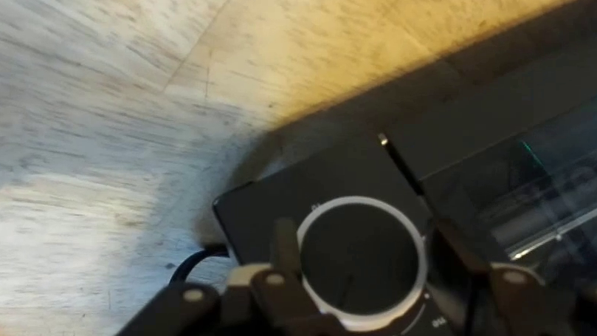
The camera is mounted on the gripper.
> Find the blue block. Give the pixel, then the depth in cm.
I can't spot any blue block.
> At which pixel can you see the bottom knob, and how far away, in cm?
<362, 261>, 17.7 cm
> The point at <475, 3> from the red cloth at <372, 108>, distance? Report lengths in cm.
I don't see a red cloth.
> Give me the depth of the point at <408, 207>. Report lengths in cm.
around 21.3 cm
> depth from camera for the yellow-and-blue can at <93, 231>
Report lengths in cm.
I don't see any yellow-and-blue can in this image.
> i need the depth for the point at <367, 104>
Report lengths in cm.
around 25.4 cm
